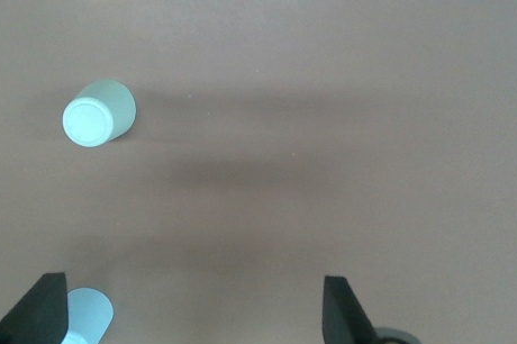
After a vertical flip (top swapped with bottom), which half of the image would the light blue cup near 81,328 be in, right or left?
Left.
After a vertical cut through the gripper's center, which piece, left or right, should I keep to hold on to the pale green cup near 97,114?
Left.
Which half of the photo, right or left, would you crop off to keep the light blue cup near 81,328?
Right.
